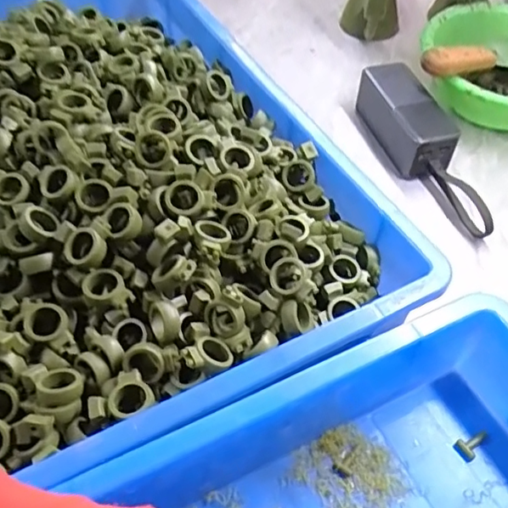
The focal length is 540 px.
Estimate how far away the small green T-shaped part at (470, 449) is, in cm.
39.5
